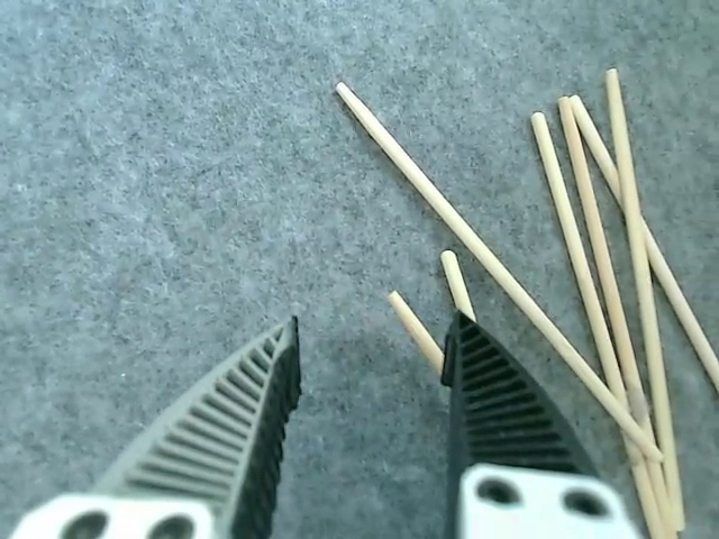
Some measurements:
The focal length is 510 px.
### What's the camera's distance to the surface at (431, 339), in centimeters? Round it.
~19 cm

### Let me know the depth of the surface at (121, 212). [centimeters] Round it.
~17 cm

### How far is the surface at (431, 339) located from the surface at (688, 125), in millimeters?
~183 mm

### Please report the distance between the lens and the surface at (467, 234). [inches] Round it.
~8 in

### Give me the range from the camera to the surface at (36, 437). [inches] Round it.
~6 in

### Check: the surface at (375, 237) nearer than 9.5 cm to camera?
no

